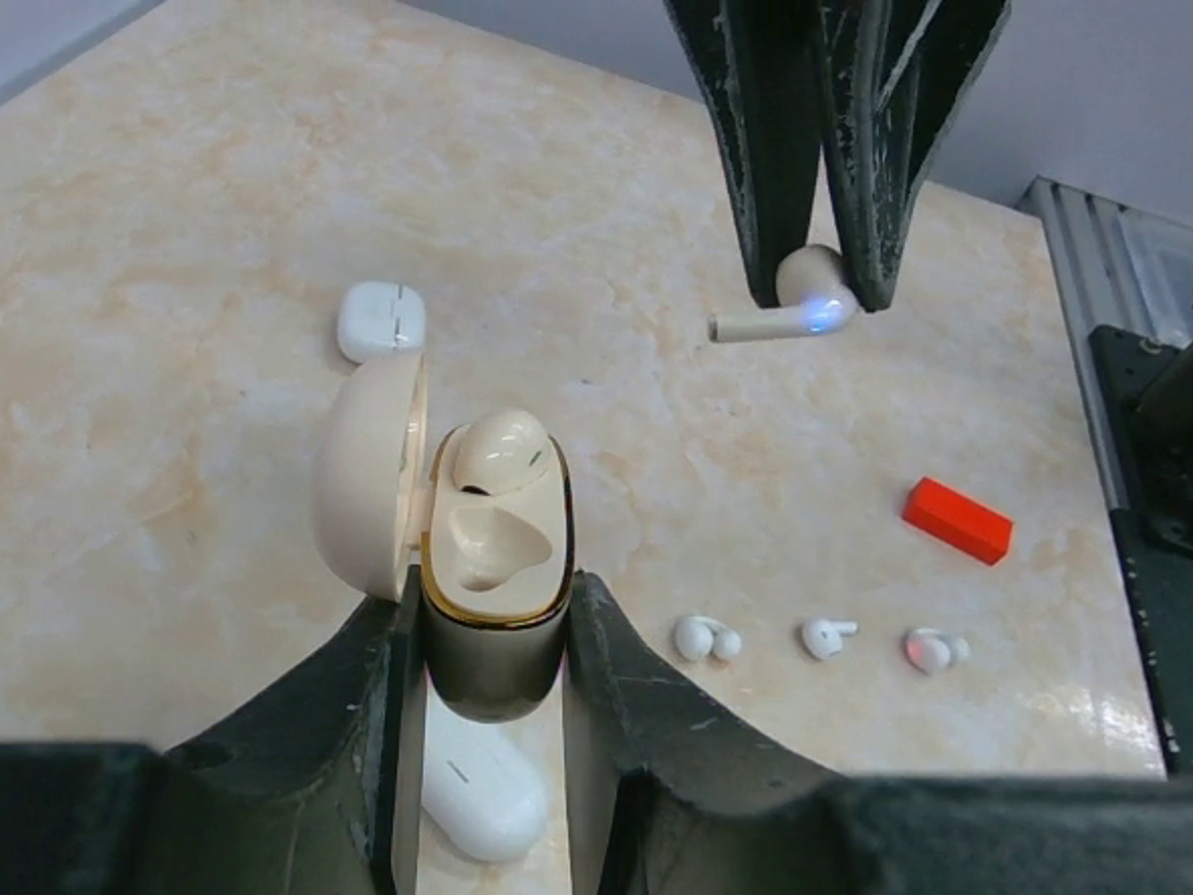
The width across the white stemmed earbud @ (x=504, y=454) works out to 1.7 cm.
The depth of the charging case @ (x=492, y=539) is 13.2 cm.
The distance separating the lid @ (x=373, y=434) and the white stemmed earbud @ (x=504, y=454) is roughly 2.2 cm.
The depth of the lid @ (x=373, y=434) is 12.6 cm.
